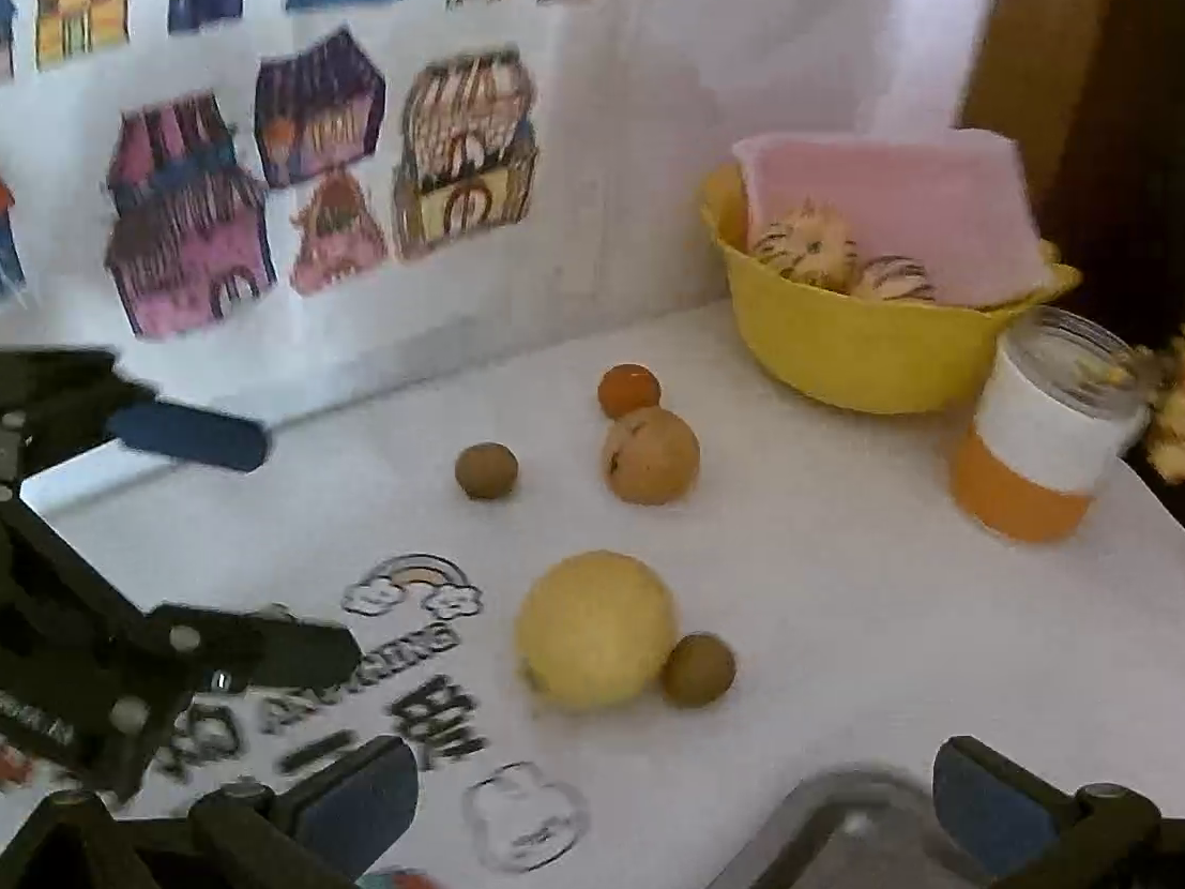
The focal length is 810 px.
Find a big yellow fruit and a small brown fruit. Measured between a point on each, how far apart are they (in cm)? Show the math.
Big yellow fruit: pixel (597, 628), depth ≈ 27.0 cm
Small brown fruit: pixel (699, 667), depth ≈ 29.4 cm
Gap across the image ≈ 3.9 cm
Depth gap = 29.4 - 27.0 = 2.4 cm
Distance = √(gap across the image² + depth gap²) = √(3.9² + 2.4²) = 4.6 cm
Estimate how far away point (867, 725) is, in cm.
31.0
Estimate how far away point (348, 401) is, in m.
0.40
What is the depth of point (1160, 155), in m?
0.51
